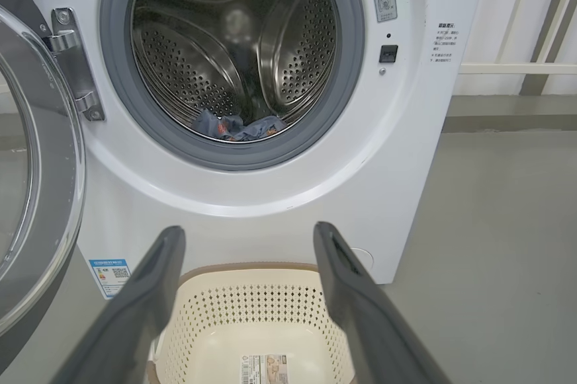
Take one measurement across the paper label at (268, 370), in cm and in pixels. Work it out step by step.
Physical size ≈ 7.6 cm
Edges: (240, 371), (287, 370)
Apparent size = √((287 - 240)² + (371 - 370)²) = 47 px
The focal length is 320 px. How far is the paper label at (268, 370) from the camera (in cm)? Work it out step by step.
Distance = focal length · physical size / apparent size = 320 · 7.6 / 47 = 51.7 cm
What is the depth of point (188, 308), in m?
0.534
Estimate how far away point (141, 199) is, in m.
0.486
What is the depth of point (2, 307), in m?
0.236
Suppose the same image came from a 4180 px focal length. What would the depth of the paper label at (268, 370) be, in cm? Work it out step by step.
Distance = focal length · physical size / apparent size = 4180 · 7.6 / 47 = 675.9 cm
